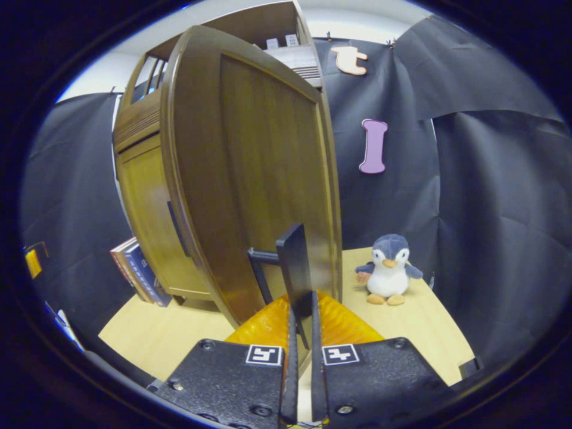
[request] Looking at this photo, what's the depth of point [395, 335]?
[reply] Approx. 314 millimeters
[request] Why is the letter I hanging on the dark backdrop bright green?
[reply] The letter I isn't green; it's purple.
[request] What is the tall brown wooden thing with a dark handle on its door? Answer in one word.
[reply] Cabinet
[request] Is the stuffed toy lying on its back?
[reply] No, it's sitting upright.
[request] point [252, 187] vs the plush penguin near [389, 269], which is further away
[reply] The plush penguin near [389, 269]
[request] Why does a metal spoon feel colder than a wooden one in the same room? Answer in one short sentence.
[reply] Metal conducts heat away from your hand faster than wood does.
